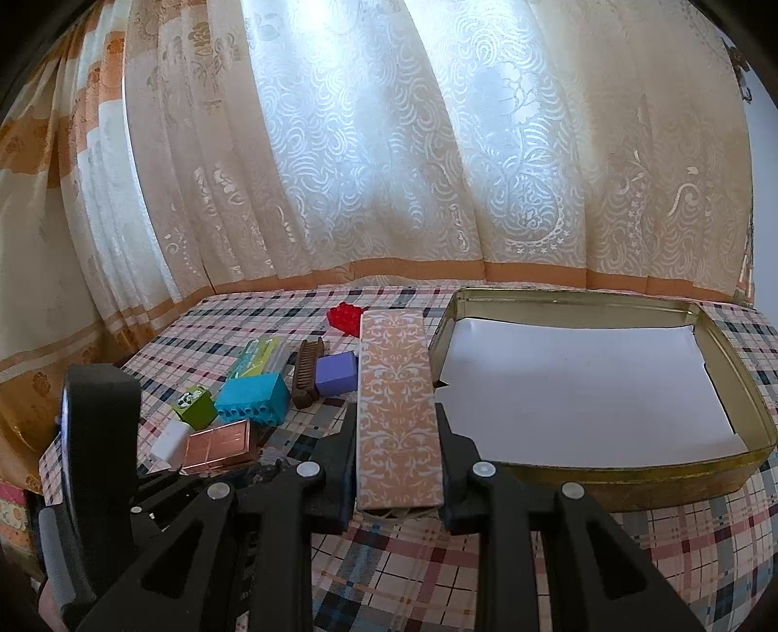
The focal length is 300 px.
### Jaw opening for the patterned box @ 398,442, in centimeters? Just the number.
2.4

